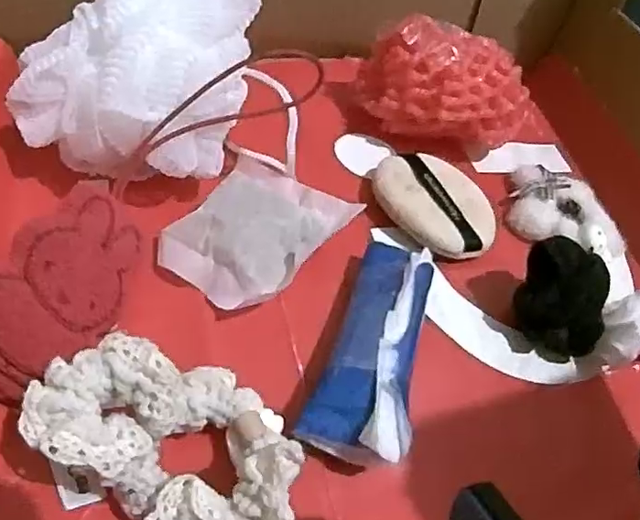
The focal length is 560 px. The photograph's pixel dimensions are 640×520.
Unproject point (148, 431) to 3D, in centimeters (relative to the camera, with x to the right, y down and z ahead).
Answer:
(-4.3, 4.3, 13.3)

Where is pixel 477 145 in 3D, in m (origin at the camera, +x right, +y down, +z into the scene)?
(0.078, -0.057, 0.265)

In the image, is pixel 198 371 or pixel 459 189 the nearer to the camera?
pixel 198 371

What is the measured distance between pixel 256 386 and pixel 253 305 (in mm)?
30

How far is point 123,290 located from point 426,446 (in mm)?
108

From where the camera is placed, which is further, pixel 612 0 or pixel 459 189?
pixel 612 0

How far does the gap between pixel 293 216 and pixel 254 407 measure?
2.89 inches

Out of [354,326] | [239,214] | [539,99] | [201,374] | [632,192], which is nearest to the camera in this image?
[201,374]

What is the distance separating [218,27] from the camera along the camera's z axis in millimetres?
185

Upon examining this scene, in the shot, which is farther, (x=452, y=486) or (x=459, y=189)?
(x=459, y=189)

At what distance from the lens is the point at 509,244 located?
0.769 ft

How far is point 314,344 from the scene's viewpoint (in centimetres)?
18.3

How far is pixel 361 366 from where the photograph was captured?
16.2 cm

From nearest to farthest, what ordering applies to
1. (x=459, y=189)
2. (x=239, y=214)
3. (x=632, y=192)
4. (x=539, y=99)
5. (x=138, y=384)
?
(x=138, y=384)
(x=239, y=214)
(x=459, y=189)
(x=632, y=192)
(x=539, y=99)

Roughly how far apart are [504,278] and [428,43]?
0.342ft

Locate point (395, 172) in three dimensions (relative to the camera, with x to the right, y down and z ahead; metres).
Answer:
(0.031, -0.036, 0.226)

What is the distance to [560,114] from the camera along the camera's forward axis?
11.96 inches

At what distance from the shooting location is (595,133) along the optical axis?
0.29 metres

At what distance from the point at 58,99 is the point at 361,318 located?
130 mm

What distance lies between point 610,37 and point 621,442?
216mm

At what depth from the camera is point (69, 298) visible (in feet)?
0.47

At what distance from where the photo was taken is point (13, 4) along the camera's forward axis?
208 mm

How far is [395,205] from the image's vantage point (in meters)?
0.21
